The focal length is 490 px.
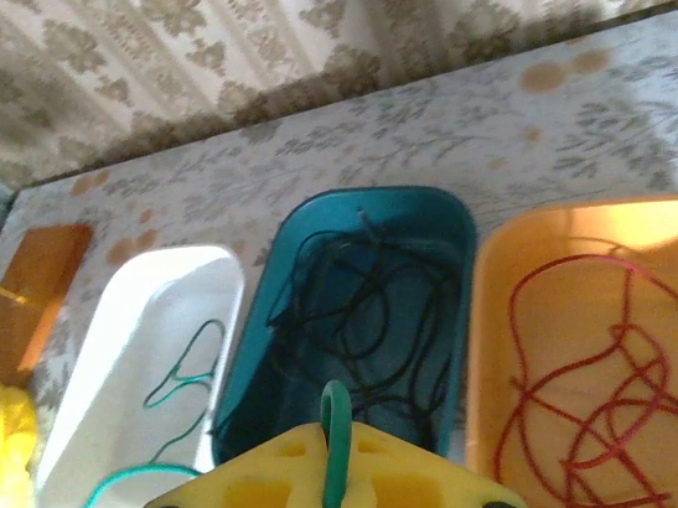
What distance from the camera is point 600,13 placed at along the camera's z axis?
1.506ft

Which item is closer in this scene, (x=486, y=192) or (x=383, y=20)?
(x=486, y=192)

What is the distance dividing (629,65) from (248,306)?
38.6 centimetres

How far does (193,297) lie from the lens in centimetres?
48.9

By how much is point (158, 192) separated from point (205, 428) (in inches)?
14.23

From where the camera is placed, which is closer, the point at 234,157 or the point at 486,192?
the point at 486,192

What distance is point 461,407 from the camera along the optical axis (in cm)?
29.1

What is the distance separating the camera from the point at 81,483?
0.399m

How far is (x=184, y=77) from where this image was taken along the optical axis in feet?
1.832

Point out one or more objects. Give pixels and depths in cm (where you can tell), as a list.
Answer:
- white tray [135,328]: 47.7 cm
- orange tray [667,242]: 31.6 cm
- black cables [357,316]
- red cables [593,378]
- green cable [334,434]
- teal tray [459,237]

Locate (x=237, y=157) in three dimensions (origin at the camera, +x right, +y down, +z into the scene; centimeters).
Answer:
(-12.1, -11.4, 57.6)

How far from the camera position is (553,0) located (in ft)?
1.484

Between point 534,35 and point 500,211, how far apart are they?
204 mm

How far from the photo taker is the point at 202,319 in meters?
0.472

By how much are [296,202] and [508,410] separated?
0.937ft

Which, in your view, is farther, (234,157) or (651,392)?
(234,157)

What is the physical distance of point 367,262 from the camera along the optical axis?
0.425 m

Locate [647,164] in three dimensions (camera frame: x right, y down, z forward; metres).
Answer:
(0.237, -0.069, 0.377)
